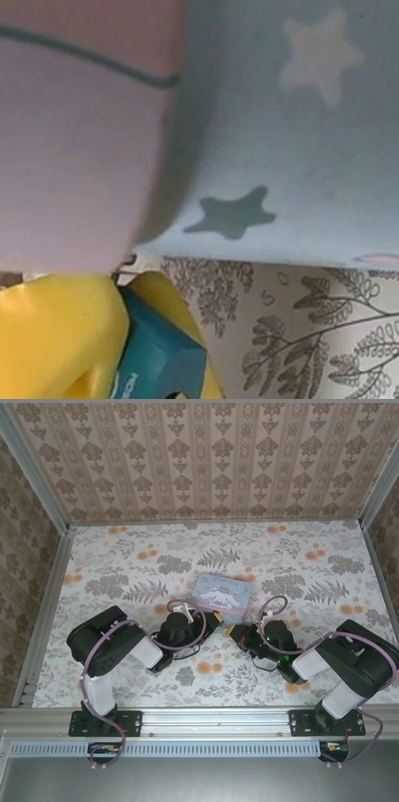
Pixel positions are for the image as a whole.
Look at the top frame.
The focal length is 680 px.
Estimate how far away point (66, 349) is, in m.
0.11
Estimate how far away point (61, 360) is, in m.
0.10
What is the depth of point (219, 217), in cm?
6.6
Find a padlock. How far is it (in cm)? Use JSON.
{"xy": [153, 396], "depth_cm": 10.6}
